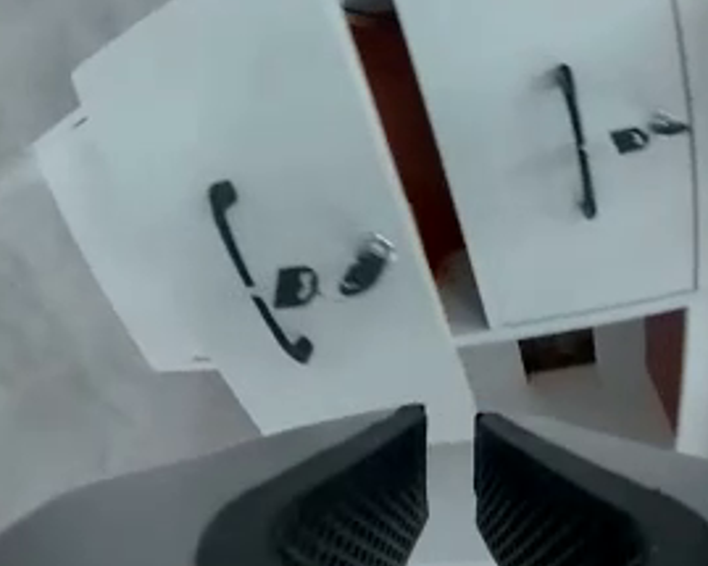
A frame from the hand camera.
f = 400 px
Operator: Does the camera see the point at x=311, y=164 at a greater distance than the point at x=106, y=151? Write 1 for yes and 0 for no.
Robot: 0
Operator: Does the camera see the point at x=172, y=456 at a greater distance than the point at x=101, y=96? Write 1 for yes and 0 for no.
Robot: 1
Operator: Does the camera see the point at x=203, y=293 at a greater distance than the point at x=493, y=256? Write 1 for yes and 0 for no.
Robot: 0
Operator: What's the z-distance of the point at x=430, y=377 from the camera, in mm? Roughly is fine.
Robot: 242
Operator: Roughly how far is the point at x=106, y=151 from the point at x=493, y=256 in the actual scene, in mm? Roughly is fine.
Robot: 283
